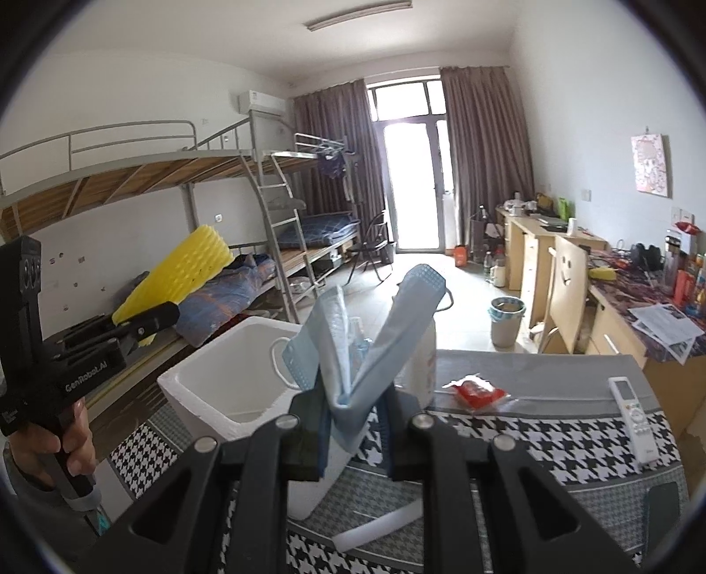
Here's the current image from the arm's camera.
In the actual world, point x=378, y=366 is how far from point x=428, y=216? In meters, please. 3.90
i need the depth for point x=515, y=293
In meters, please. 2.25
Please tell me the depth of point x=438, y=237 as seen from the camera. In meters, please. 3.69
